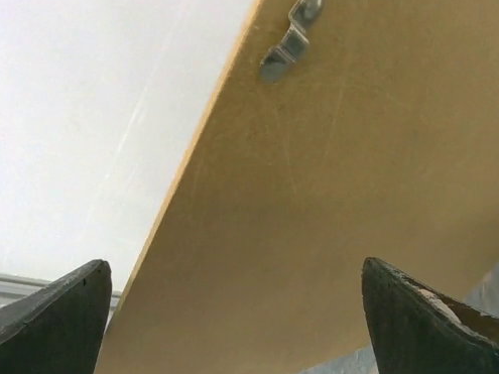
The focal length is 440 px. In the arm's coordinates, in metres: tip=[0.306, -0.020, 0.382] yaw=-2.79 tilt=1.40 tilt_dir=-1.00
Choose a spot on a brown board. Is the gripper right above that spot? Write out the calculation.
Brown board: pixel (305, 189)
Spot straight below the gripper: (234, 269)
Offset right in the picture ≈ 0.027 m
Offset up in the picture ≈ 0.023 m
Picture right, in the arm's axes = (cos(yaw), sin(yaw)) = (cos(-2.79), sin(-2.79)) = (-0.939, -0.344)
Picture up, in the arm's axes = (-sin(yaw), cos(yaw)) = (0.344, -0.939)
Move = offset right · picture right + offset up · picture up = 0.027 · (-0.939, -0.344) + 0.023 · (0.344, -0.939) = (-0.017, -0.031) m
Goal = tip + move = (0.306, -0.020) + (-0.017, -0.031) = (0.289, -0.051) m
Length of the move = √((-0.017)² + (-0.031)²) = 0.035 m
Lined up (within 0.02 m)? 0.035 ≥ 0.02, so no
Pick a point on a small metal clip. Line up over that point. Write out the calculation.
Small metal clip: pixel (284, 54)
Spot straight below the gripper: (234, 269)
Offset right in the picture ≈ 0.056 m
Offset up in the picture ≈ 0.035 m
Picture right, in the arm's axes = (cos(yaw), sin(yaw)) = (cos(-2.79), sin(-2.79)) = (-0.939, -0.344)
Picture up, in the arm's axes = (-sin(yaw), cos(yaw)) = (0.344, -0.939)
Move = offset right · picture right + offset up · picture up = 0.056 · (-0.939, -0.344) + 0.035 · (0.344, -0.939) = (-0.041, -0.052) m
Goal = tip + move = (0.306, -0.020) + (-0.041, -0.052) = (0.265, -0.072) m
Length of the move = √((-0.041)² + (-0.052)²) = 0.066 m
Lined up to begin with (within 0.02 m)? 0.066 ≥ 0.02, so no
